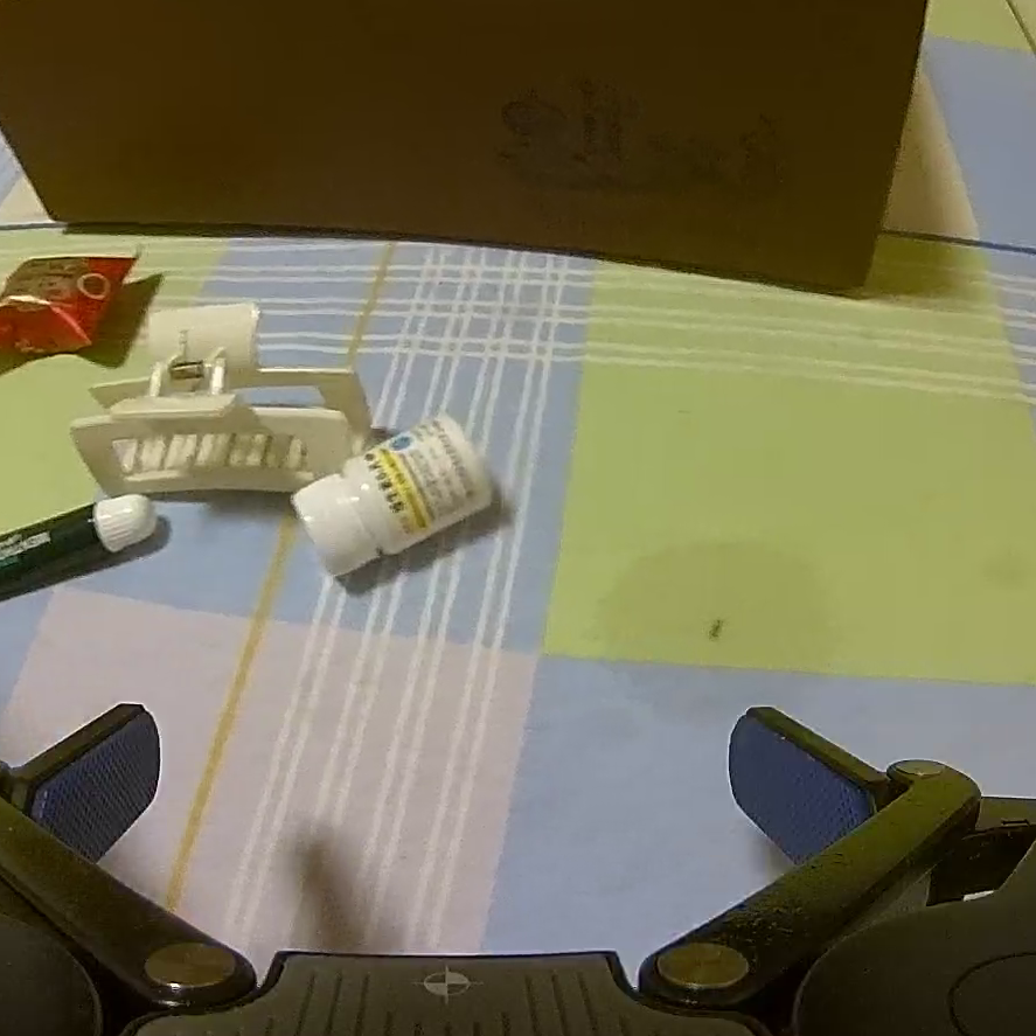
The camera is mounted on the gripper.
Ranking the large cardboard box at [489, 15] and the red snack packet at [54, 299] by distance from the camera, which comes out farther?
The red snack packet is more distant.

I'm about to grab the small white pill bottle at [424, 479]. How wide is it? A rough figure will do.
Somewhere near 26 mm.

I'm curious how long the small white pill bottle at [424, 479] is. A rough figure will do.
Around 47 mm, longest side.

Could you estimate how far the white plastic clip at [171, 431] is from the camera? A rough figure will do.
The white plastic clip at [171, 431] sits about 228 mm away.

